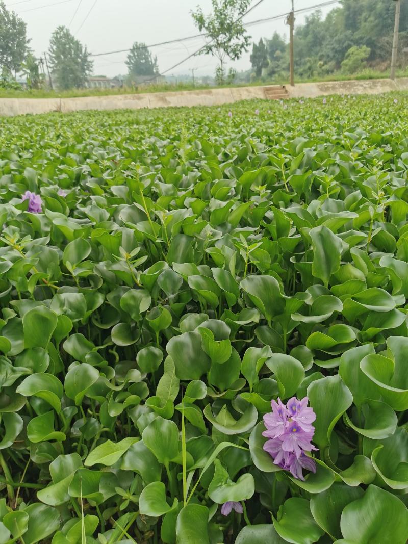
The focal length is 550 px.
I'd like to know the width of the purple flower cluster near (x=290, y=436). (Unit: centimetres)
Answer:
Around 8 centimeters.
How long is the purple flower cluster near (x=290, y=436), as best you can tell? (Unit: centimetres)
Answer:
Around 12 centimeters.
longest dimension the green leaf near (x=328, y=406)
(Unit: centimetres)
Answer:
Around 12 centimeters.
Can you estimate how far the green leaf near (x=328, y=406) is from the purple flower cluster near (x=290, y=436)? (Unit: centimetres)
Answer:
Around 8 centimeters.
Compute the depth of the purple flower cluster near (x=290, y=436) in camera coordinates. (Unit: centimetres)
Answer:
Around 90 centimeters.
